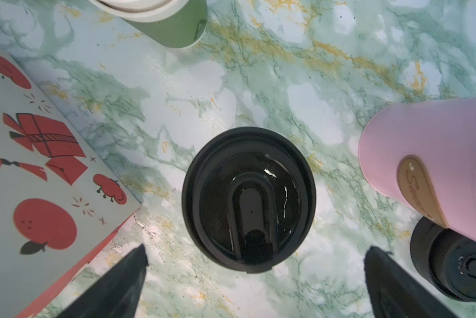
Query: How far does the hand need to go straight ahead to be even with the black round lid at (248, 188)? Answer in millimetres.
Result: 45
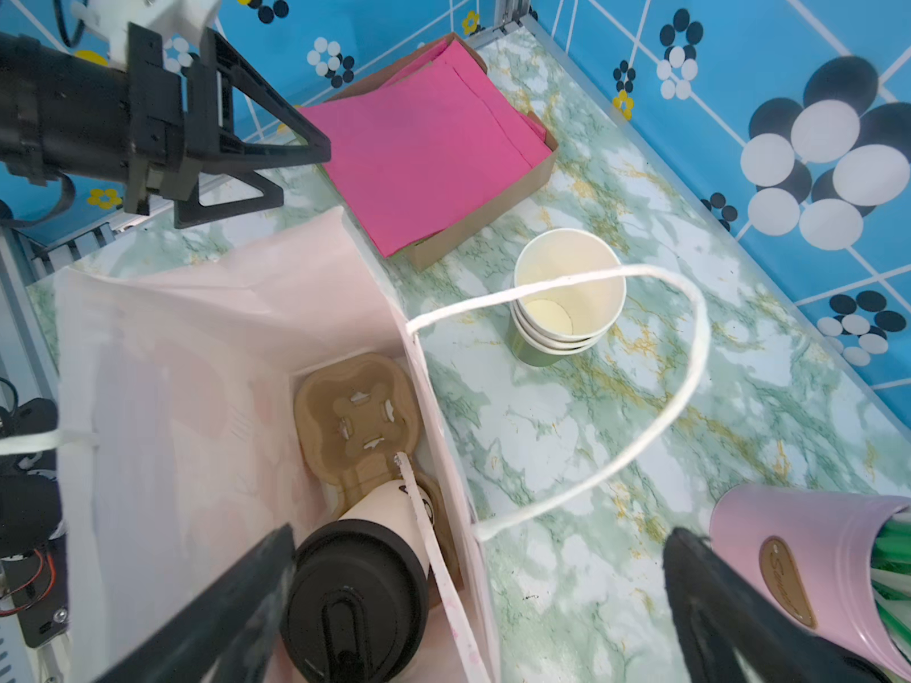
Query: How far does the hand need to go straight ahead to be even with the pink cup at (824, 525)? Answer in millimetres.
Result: 126
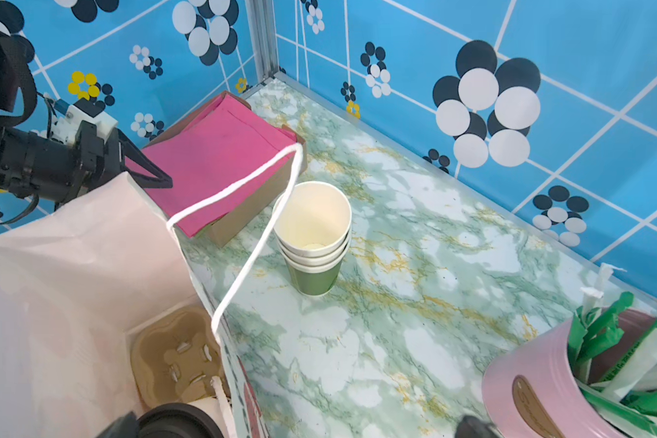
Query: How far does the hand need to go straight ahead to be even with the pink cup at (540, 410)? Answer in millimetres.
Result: 139
